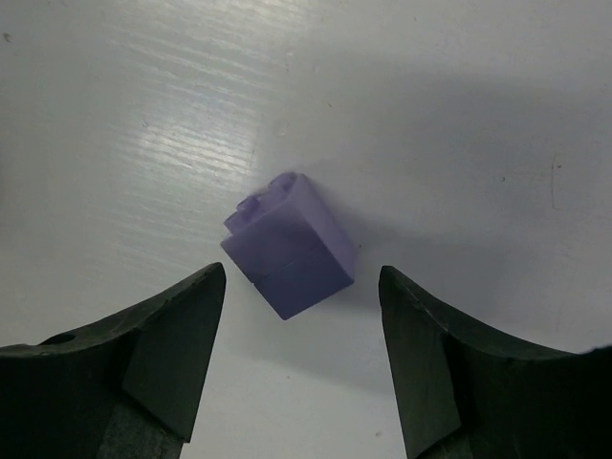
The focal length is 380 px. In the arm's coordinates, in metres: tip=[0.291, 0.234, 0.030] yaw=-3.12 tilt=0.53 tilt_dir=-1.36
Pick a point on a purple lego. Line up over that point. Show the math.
Purple lego: pixel (288, 244)
Where the gripper would land: (299, 273)
Gap right in the image ~ -0.002 m
Gap up in the image ~ 0.020 m
Image right, in the arm's axes = (cos(yaw), sin(yaw)) = (cos(-3.12), sin(-3.12)) = (-1.000, -0.022)
Image up, in the arm's axes = (-sin(yaw), cos(yaw)) = (0.022, -1.000)
Move = gap right * image right + gap up * image up = -0.002 * (-1.000, -0.022) + 0.020 * (0.022, -1.000) = (0.002, -0.020) m
Target = tip + move = (0.291, 0.234) + (0.002, -0.020) = (0.293, 0.214) m
Distance to move = sqrt(0.002**2 + (-0.020)**2) = 0.02010 m
Lined up already (within 0.02 m)? 0.02010 >= 0.02, so no
